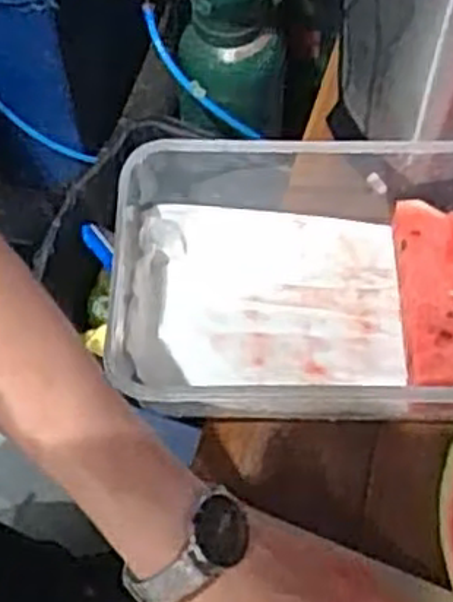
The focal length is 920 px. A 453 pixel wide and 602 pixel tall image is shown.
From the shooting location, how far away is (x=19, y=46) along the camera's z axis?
3.315ft

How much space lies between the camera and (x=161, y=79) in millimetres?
1223

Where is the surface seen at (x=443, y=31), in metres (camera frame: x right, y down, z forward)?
(0.115, -0.143, 0.480)

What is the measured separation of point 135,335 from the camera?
1.795ft

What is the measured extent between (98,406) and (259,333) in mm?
213

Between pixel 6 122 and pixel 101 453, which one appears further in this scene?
pixel 6 122

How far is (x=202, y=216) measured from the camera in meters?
0.611

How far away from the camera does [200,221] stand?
0.610 metres

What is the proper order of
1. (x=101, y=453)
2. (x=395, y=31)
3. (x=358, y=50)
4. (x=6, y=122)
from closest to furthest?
(x=101, y=453) → (x=395, y=31) → (x=358, y=50) → (x=6, y=122)

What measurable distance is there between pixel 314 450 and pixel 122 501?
188 millimetres

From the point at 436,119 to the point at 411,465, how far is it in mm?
206

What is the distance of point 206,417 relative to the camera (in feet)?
1.832

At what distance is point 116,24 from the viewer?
1.102m

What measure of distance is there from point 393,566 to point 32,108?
799 mm

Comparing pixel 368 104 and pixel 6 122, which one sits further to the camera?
pixel 6 122

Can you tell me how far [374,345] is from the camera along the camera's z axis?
58.1 cm

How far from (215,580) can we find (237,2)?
756 mm

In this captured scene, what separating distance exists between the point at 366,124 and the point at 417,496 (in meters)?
0.242

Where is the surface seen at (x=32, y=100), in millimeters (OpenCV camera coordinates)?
(-242, -251, 1121)

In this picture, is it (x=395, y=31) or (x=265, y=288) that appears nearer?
(x=395, y=31)

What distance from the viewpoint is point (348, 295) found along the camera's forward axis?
0.593m

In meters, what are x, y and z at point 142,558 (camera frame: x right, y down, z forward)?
(-0.036, 0.107, 0.396)

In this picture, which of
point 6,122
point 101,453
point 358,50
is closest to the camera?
point 101,453
